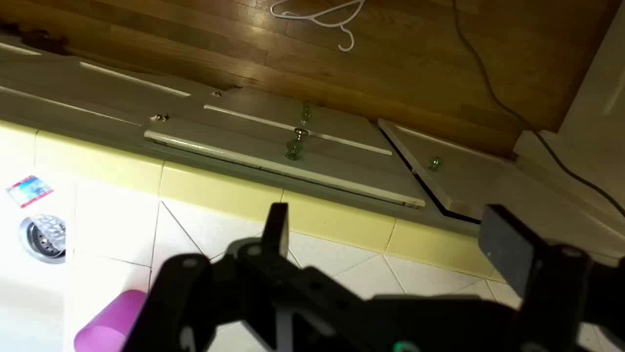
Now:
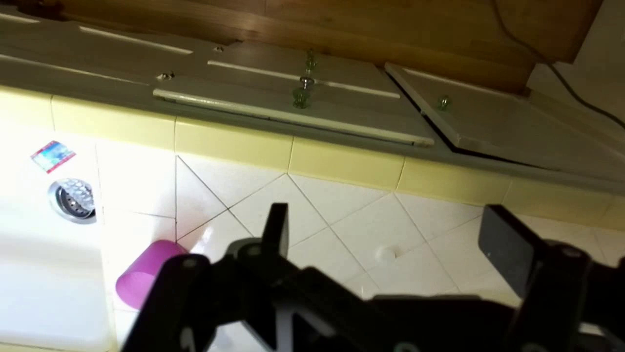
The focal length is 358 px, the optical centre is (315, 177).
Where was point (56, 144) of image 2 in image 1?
[35, 179]
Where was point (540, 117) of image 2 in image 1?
[528, 183]
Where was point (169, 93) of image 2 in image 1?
[161, 136]
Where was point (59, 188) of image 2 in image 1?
[31, 225]
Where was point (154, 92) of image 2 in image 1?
[146, 133]
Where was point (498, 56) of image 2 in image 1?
[486, 121]
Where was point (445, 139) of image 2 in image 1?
[435, 201]
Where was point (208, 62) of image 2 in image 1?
[204, 106]
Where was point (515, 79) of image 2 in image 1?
[503, 143]
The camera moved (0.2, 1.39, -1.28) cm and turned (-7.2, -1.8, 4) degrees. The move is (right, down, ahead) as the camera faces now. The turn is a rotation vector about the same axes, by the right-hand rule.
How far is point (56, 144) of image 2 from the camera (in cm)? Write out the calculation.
Same point in image 1: (35, 179)
Lens distortion: small
Corrected for the turn = (35, 179) rotated by (7.2, 1.8, -4) degrees = (51, 153)
Shift in y = 153 - 144 = 9 px, too small to triangulate
Depth ≈ 61.1 cm
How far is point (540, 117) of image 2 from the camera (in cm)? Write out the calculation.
Same point in image 1: (528, 183)
Lens distortion: small
Corrected for the turn = (528, 183) rotated by (7.2, 1.8, -4) degrees = (544, 122)
Shift in y = 122 - 117 = 5 px, too small to triangulate
Depth ≈ 98.2 cm
